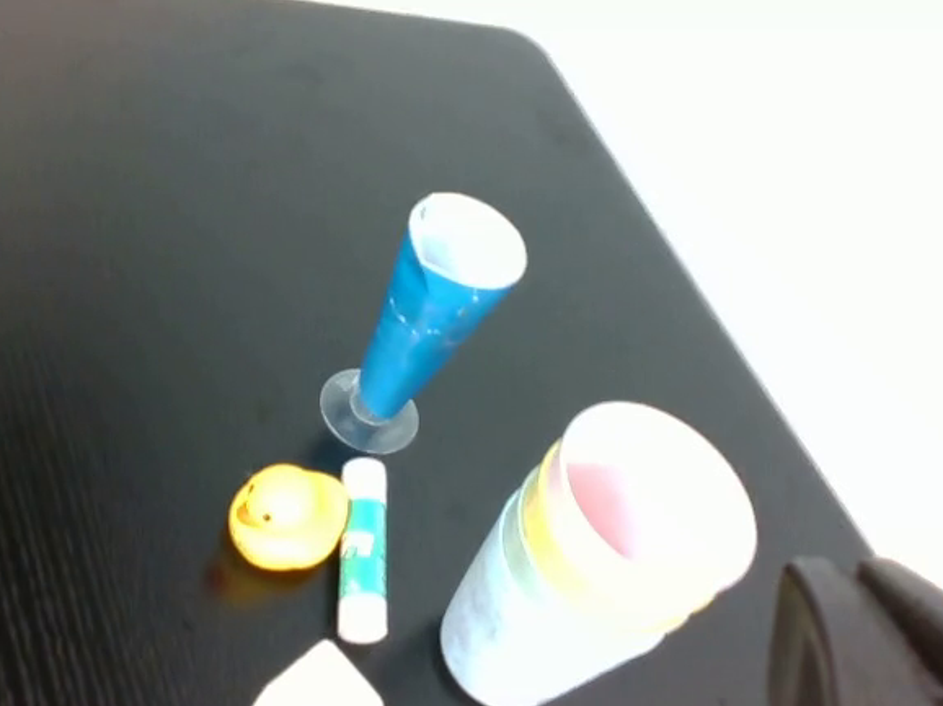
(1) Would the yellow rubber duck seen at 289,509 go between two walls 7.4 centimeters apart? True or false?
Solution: True.
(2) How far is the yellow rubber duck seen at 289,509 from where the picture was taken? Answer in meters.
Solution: 0.420 meters.
